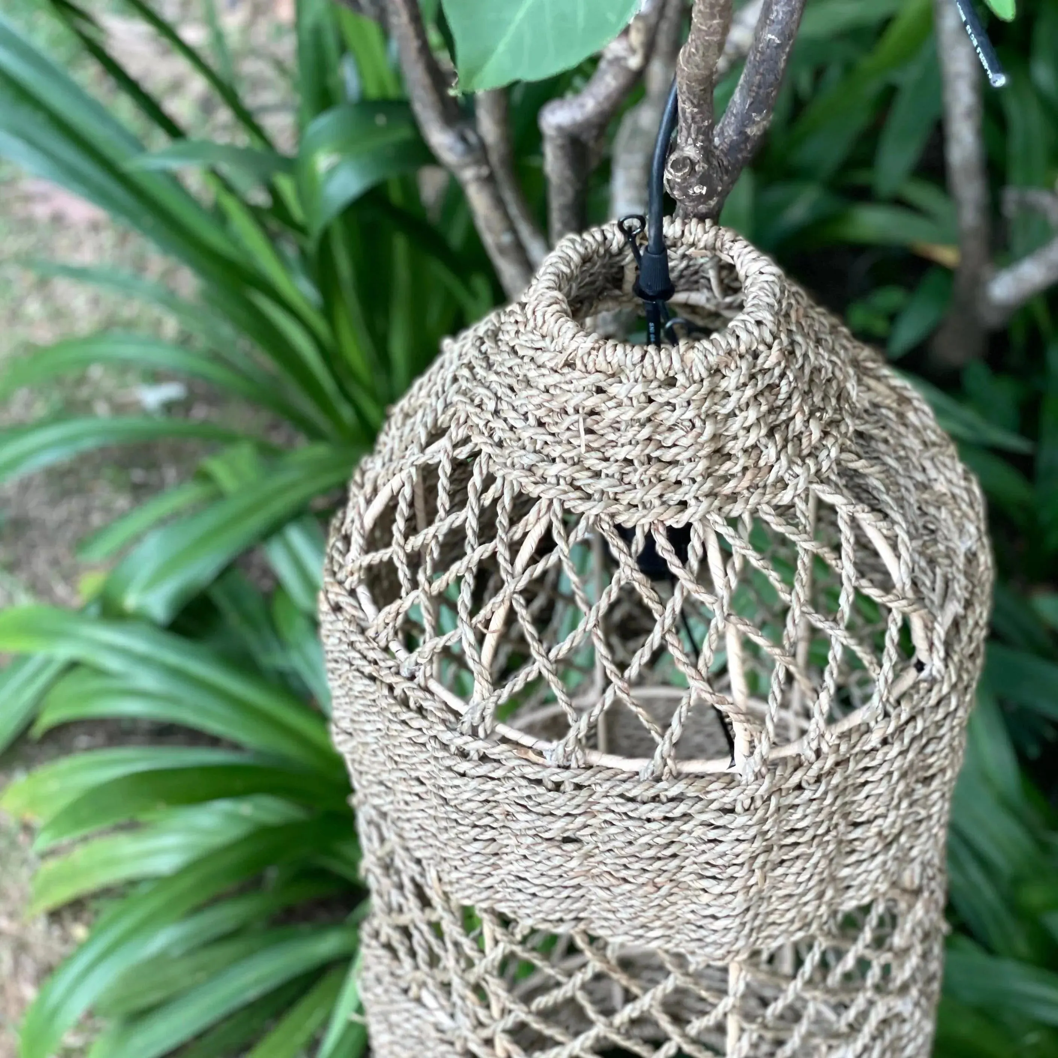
Who's closer to the camera, the strap-like green leaf at pixel <187, 791> or the surface at <340, 629>? Tell me briefly.
Going with the surface at <340, 629>.
Straight-line distance, the black electrical cord at pixel <656, 247> to the surface at <260, 517>? Tell me briefly.
Approximately 56.3 centimeters.
How much distance separates the camera from the black electrical cord at pixel <656, 247>? Tell me briefly.
Close to 78.1 centimeters.
Check which of the surface at <942, 562> and the surface at <260, 517> is farther from the camera. Tell me briefly.
Farther: the surface at <260, 517>
